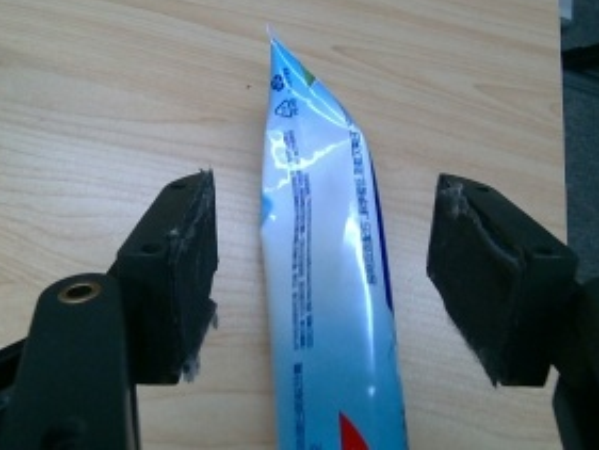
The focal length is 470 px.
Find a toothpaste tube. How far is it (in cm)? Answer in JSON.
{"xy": [340, 402], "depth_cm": 13.4}
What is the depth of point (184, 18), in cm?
24.5
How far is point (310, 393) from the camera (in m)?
0.138
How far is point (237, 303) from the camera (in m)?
0.179
